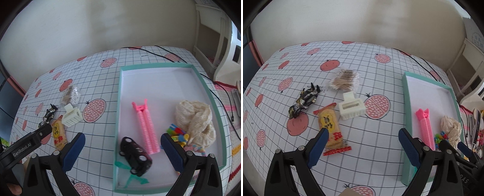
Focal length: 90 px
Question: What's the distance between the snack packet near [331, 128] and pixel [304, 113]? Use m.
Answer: 0.096

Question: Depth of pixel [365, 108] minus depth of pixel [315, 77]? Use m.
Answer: -0.075

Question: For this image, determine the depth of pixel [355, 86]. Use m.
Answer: 0.207

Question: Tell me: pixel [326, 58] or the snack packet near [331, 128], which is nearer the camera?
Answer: snack packet near [331, 128]

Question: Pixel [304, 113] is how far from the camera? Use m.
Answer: 0.187

